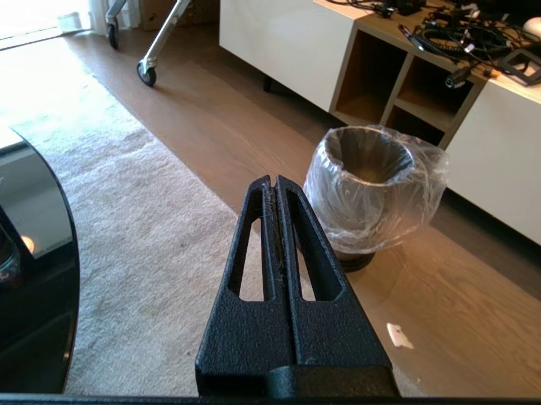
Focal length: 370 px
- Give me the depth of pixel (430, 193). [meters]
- ~0.786 m
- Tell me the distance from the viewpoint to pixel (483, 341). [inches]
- ~34.9 in
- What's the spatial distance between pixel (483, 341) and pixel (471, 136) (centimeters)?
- ~48.9 cm
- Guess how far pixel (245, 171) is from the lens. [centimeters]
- ~119.6 cm
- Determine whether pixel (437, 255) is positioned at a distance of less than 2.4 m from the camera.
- Yes
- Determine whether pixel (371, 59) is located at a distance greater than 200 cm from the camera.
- No
